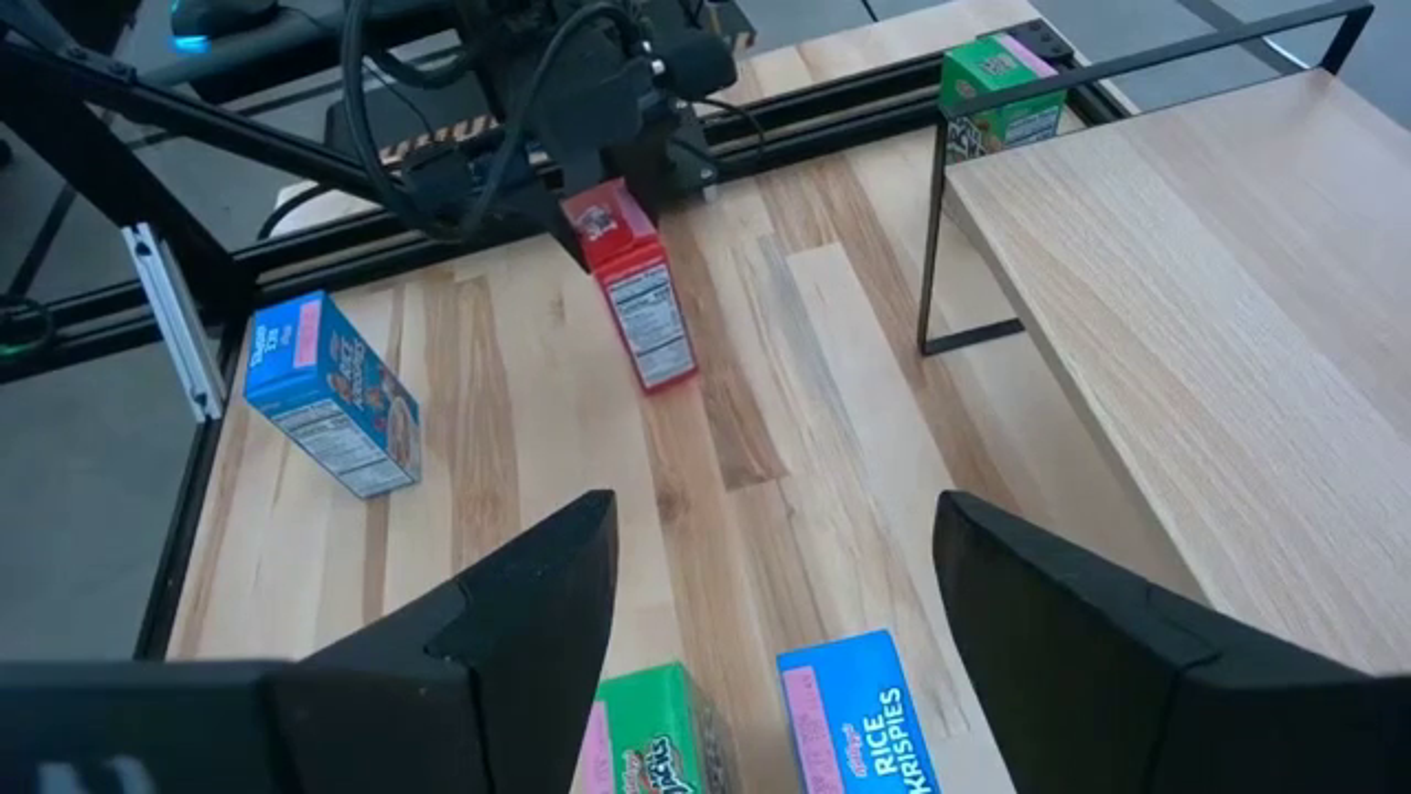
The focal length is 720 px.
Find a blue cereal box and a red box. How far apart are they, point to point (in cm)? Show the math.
Blue cereal box: pixel (325, 389), depth ~ 39.8 cm
Red box: pixel (625, 252), depth ~ 40.6 cm
Gap in the image plane ~ 18.5 cm
Depth gap = 40.6 - 39.8 = 0.8 cm
Distance = sqrt(gap in the image plane**2 + depth gap**2) = sqrt(18.5**2 + 0.8**2) = 18.5 cm
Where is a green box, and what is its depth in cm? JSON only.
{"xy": [986, 65], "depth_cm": 44.4}
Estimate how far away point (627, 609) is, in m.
0.405
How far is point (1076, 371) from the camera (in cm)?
27.8
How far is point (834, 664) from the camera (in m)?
0.257
